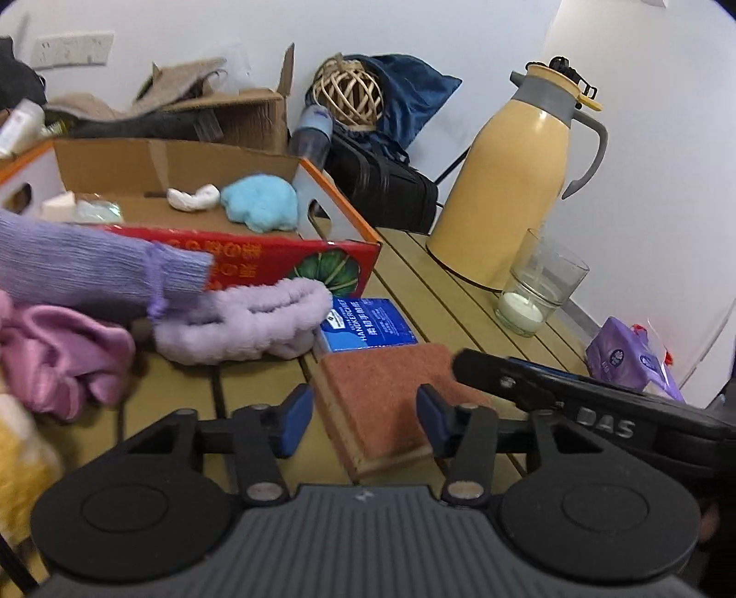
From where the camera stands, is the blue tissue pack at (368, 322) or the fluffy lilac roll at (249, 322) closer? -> the fluffy lilac roll
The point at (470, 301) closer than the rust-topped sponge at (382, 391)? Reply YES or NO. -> NO
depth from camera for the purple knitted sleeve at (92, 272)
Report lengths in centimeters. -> 11.1 cm
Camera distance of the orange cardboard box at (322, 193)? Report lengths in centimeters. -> 32.9 cm
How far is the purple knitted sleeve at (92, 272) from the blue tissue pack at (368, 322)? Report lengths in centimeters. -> 17.6 cm
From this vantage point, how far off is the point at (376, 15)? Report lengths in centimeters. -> 70.9 cm
